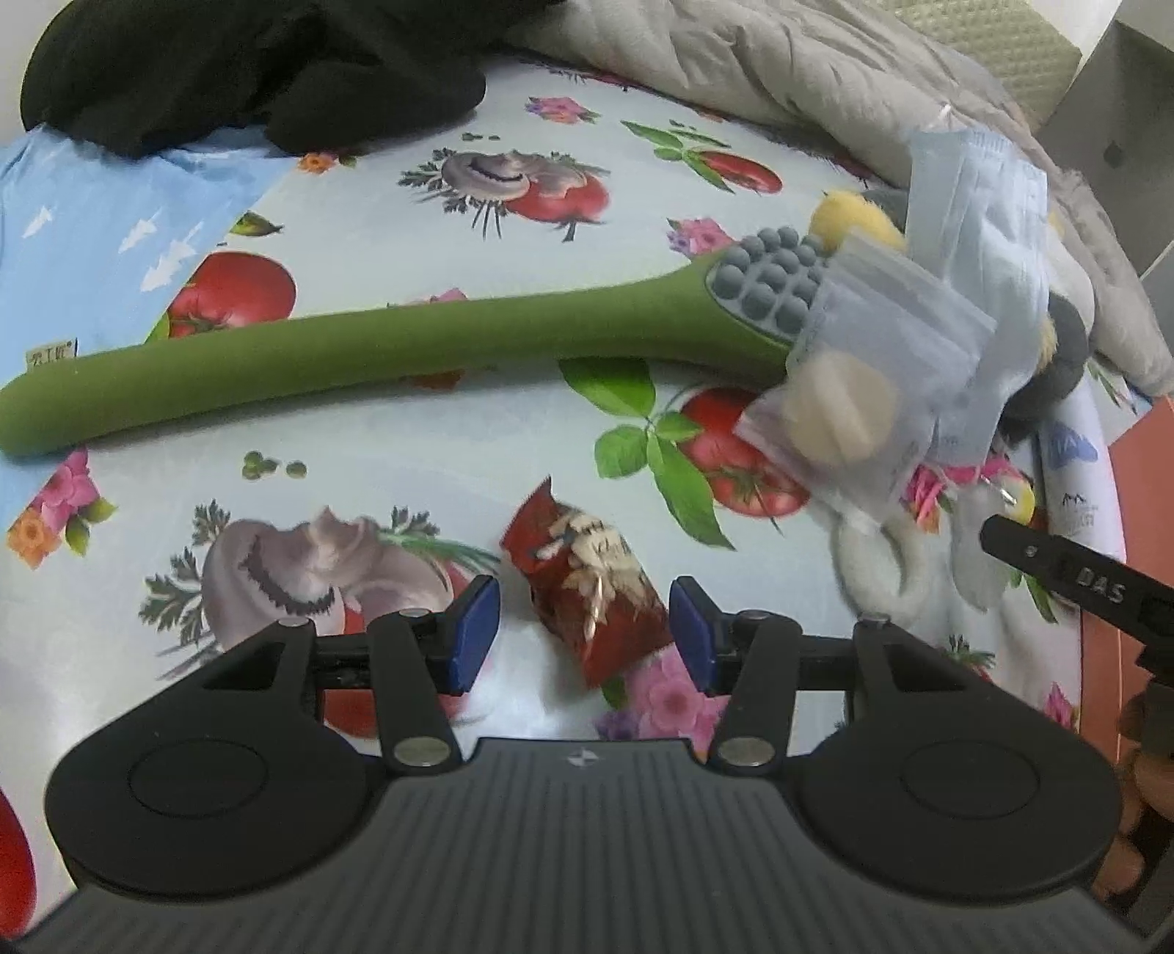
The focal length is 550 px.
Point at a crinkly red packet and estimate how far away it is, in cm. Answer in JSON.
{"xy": [593, 594], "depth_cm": 15.7}
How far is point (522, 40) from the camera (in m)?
0.409
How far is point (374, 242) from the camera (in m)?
0.248
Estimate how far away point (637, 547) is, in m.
0.202
